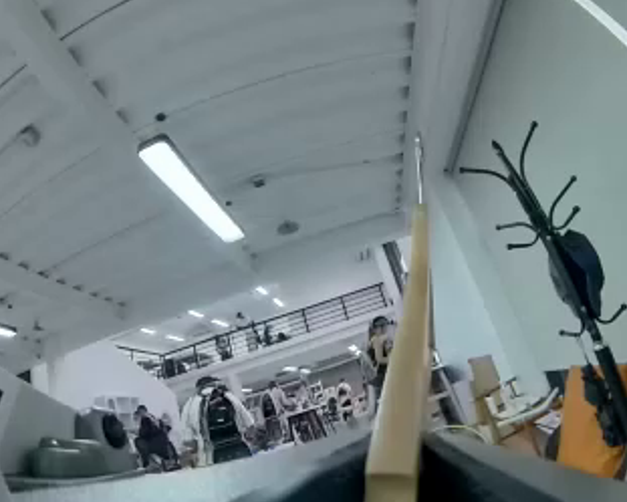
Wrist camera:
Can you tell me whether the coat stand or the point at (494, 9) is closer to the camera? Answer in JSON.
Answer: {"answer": "coat stand"}
